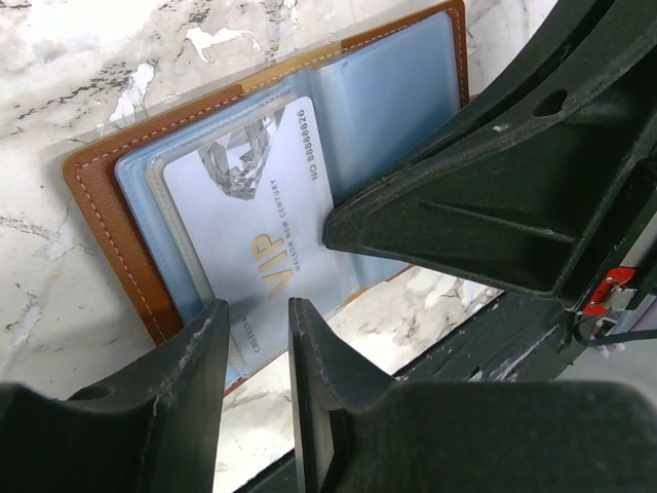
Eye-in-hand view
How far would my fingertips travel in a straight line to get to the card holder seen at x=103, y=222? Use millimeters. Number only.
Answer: 57
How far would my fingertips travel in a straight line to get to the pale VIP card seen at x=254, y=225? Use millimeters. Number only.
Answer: 28
